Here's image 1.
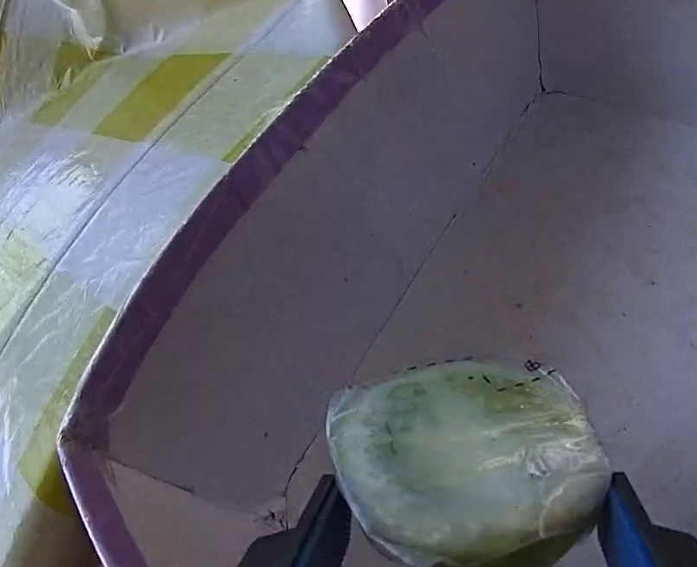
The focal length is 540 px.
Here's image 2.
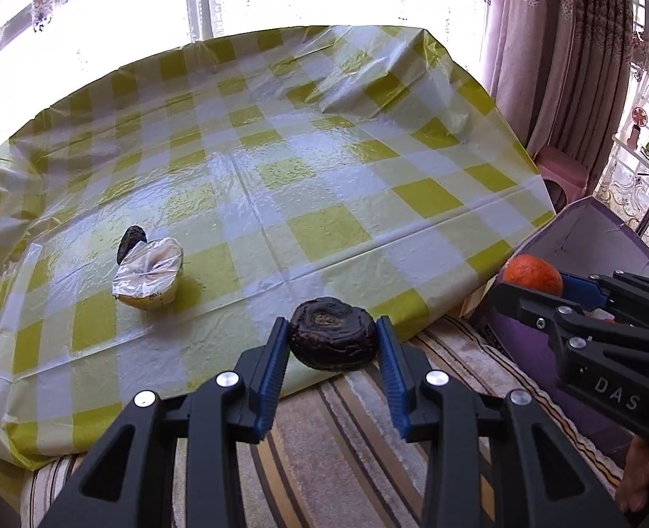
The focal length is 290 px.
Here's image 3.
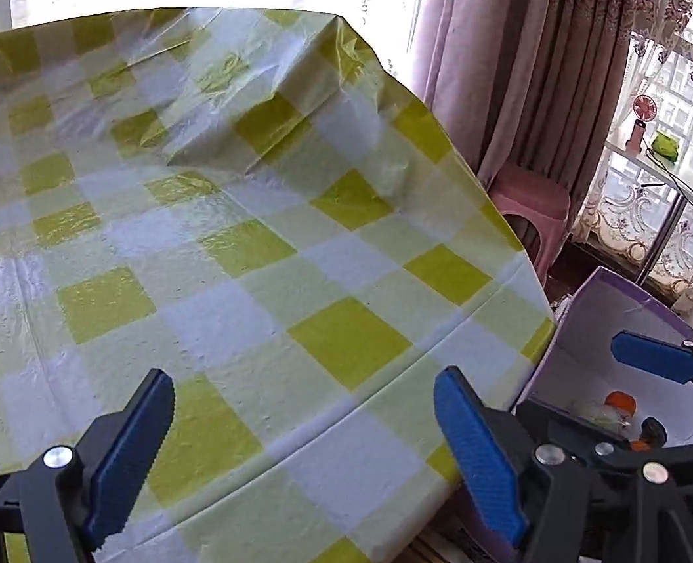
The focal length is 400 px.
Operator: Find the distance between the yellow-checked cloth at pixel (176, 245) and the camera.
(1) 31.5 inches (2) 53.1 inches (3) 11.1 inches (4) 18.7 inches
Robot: (3) 11.1 inches
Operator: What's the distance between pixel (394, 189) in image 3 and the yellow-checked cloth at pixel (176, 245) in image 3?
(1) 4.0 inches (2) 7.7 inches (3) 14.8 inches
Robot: (2) 7.7 inches
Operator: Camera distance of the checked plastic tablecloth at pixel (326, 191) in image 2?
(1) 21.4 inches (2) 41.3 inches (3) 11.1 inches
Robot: (3) 11.1 inches
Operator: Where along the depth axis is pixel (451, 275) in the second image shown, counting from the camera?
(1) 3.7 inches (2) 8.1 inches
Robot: (2) 8.1 inches
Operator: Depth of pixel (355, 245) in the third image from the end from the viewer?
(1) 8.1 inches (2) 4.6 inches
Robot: (1) 8.1 inches
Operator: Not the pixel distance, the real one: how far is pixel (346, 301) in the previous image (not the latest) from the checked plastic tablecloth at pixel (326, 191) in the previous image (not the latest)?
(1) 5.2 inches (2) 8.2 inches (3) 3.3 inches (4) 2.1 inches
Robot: (1) 5.2 inches
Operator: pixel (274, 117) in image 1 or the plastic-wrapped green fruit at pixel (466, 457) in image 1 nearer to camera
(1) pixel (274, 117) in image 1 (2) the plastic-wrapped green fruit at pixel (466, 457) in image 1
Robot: (2) the plastic-wrapped green fruit at pixel (466, 457) in image 1
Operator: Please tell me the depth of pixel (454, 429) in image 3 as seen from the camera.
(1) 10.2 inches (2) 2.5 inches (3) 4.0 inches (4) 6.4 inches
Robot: (3) 4.0 inches
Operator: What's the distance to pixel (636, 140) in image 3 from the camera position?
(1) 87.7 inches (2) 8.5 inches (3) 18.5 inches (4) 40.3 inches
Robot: (4) 40.3 inches
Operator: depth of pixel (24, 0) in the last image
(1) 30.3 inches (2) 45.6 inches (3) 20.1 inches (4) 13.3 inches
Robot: (4) 13.3 inches
